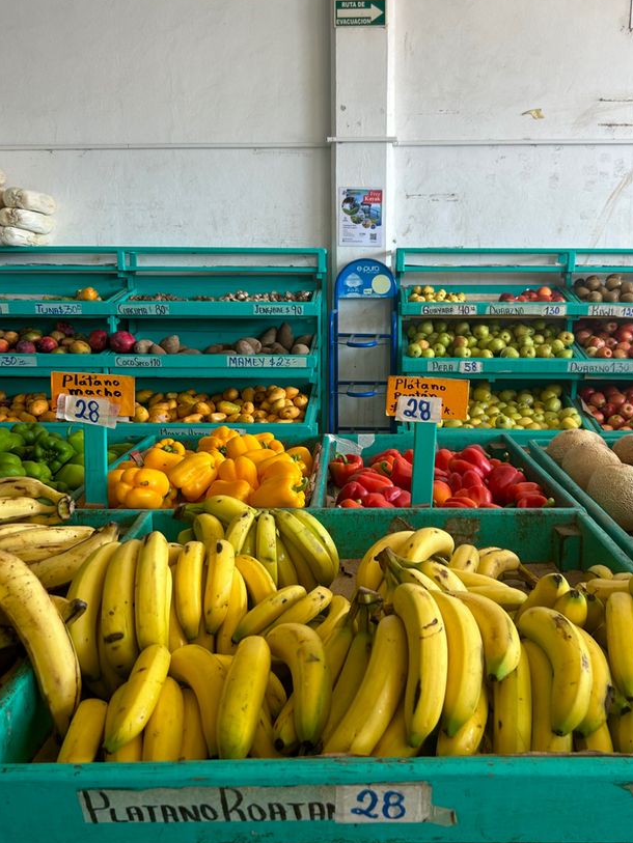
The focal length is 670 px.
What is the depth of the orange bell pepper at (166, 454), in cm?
262.5
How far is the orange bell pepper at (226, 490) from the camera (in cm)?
236.9
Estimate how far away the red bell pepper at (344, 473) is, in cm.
283.6
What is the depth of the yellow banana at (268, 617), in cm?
145.6
